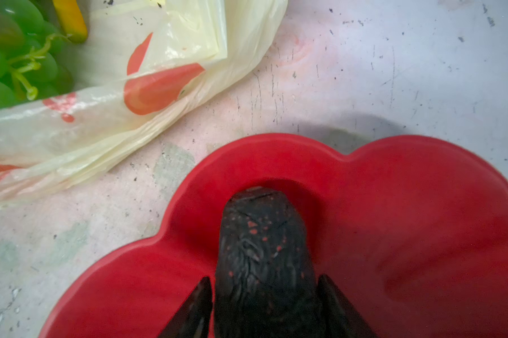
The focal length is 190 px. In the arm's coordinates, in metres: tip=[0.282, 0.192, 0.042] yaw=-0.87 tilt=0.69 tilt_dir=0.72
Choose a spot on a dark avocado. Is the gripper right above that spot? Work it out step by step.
Dark avocado: at (261, 248)
Where the gripper would land: (260, 283)
Offset right in the image ≈ 0.001 m
Offset up in the image ≈ 0.019 m
Image right, in the arm's axes = (cos(yaw), sin(yaw)) = (cos(-0.87), sin(-0.87)) = (0.645, -0.764)
Image up, in the arm's axes = (-sin(yaw), cos(yaw)) = (0.764, 0.645)
Move = offset right × image right + offset up × image up = 0.001 × (0.645, -0.764) + 0.019 × (0.764, 0.645) = (0.015, 0.011) m
Goal = tip + move = (0.282, 0.192) + (0.015, 0.011) = (0.297, 0.203) m
Length of the move = √(0.015² + 0.011²) = 0.019 m
Lined up (within 0.02 m)? 0.019 < 0.02, so yes
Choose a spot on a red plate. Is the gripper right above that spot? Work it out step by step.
Red plate: at (279, 139)
Where the gripper would land: (260, 283)
Offset right in the image ≈ 0.008 m
Offset up in the image ≈ 0.061 m
Image right, in the arm's axes = (cos(yaw), sin(yaw)) = (cos(-0.87), sin(-0.87)) = (0.645, -0.764)
Image up, in the arm's axes = (-sin(yaw), cos(yaw)) = (0.764, 0.645)
Move = offset right × image right + offset up × image up = 0.008 × (0.645, -0.764) + 0.061 × (0.764, 0.645) = (0.052, 0.033) m
Goal = tip + move = (0.282, 0.192) + (0.052, 0.033) = (0.334, 0.225) m
Length of the move = √(0.052² + 0.033²) = 0.062 m
Lined up (within 0.02 m)? 0.062 ≥ 0.02, so no
